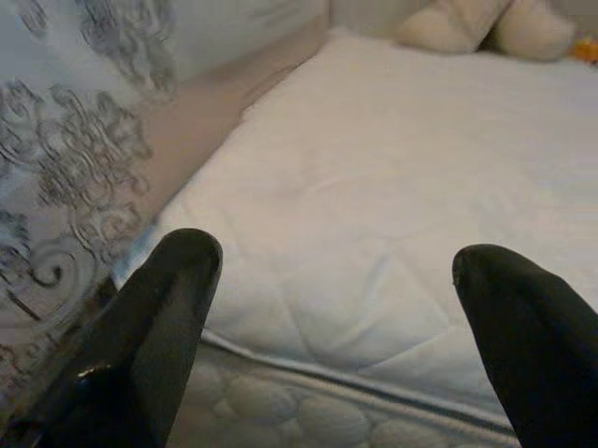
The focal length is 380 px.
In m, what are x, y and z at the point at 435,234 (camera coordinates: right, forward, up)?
(0.136, 0.395, -0.011)

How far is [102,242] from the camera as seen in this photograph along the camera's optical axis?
0.923 feet

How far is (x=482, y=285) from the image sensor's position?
3.51 inches

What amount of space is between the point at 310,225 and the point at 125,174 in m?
0.17

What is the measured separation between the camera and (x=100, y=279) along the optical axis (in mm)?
281

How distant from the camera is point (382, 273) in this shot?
0.34 metres

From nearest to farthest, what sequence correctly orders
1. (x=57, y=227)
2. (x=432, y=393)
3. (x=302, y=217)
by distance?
(x=57, y=227), (x=432, y=393), (x=302, y=217)

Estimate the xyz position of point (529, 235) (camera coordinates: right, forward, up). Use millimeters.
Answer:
(242, 410, -12)

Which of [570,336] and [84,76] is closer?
[570,336]

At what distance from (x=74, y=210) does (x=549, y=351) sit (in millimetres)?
284

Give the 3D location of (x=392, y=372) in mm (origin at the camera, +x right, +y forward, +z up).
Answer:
(70, 301, -117)

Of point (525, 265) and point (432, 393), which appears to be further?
point (432, 393)

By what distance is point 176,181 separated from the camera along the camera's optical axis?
37.9 cm

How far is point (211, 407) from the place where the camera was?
34.6 cm

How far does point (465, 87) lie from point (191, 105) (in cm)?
63.0

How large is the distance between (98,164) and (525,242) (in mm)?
410

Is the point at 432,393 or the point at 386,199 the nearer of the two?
the point at 432,393

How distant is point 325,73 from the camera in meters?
0.84

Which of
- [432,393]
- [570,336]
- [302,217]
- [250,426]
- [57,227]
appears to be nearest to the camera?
[570,336]

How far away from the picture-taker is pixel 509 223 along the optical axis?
1.394 feet

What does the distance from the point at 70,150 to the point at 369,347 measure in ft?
0.88

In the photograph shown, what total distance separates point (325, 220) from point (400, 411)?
7.31 inches

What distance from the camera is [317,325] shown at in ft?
1.03
